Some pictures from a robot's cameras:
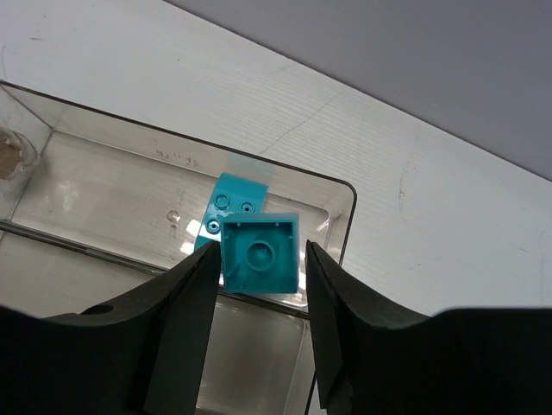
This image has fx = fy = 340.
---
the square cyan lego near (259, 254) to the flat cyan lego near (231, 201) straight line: 2.3 inches
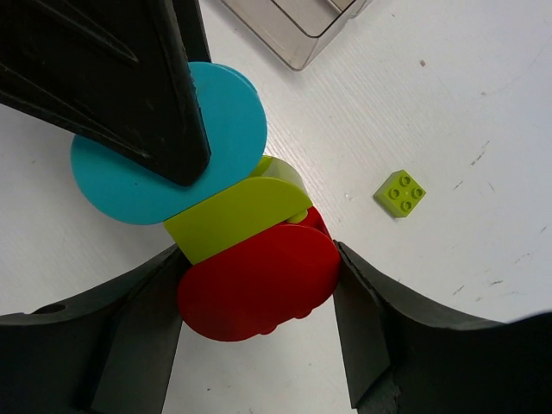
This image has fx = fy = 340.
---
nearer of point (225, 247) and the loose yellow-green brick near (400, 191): Point (225, 247)
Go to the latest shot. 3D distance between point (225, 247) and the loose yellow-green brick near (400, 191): 9.0 inches
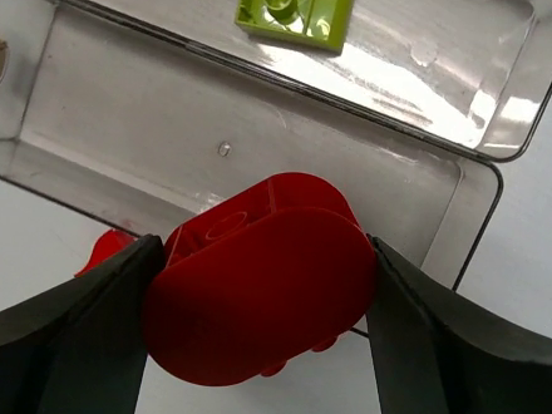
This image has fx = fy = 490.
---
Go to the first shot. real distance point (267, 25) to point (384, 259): 8.0 inches
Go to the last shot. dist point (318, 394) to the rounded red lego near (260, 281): 6.3 inches
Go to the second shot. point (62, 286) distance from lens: 10.8 inches
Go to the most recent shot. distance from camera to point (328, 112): 9.4 inches
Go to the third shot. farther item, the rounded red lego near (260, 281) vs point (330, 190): Point (330, 190)
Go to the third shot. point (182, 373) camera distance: 5.1 inches
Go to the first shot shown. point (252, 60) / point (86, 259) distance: 7.9 inches
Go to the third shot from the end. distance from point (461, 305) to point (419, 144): 5.0 inches
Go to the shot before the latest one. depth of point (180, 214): 4.4 inches
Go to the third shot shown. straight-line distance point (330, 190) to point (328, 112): 4.1 inches
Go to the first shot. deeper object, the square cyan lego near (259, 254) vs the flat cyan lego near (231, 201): The flat cyan lego
